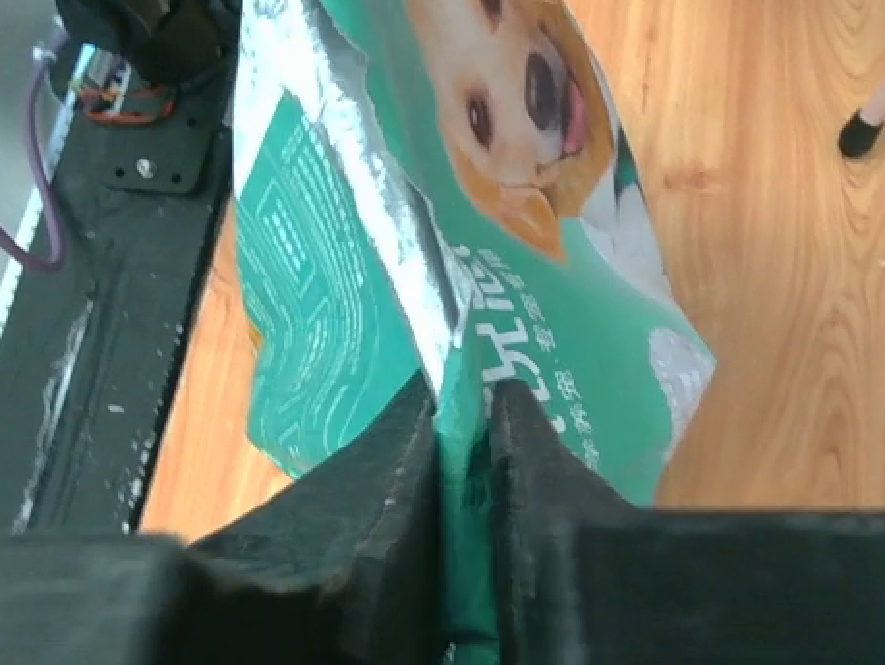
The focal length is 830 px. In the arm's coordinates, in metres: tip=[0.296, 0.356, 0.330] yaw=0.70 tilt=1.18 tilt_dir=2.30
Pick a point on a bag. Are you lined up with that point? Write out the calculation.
Bag: at (455, 258)
Where the gripper would land, going straight down: (472, 393)
Offset right in the picture: about -0.001 m
Offset up in the picture: about 0.018 m
Picture right, in the arm's axes = (cos(yaw), sin(yaw)) = (cos(0.70), sin(0.70)) = (0.765, 0.644)
Picture up, in the arm's axes = (-sin(yaw), cos(yaw)) = (-0.644, 0.765)
Move = offset right * picture right + offset up * picture up = -0.001 * (0.765, 0.644) + 0.018 * (-0.644, 0.765) = (-0.012, 0.013) m
New position = tip + move = (0.296, 0.356) + (-0.012, 0.013) = (0.284, 0.369) m
Distance to move = sqrt((-0.012)^2 + 0.013^2) = 0.018 m
Lined up (within 0.02 m)? 0.018 < 0.02, so yes
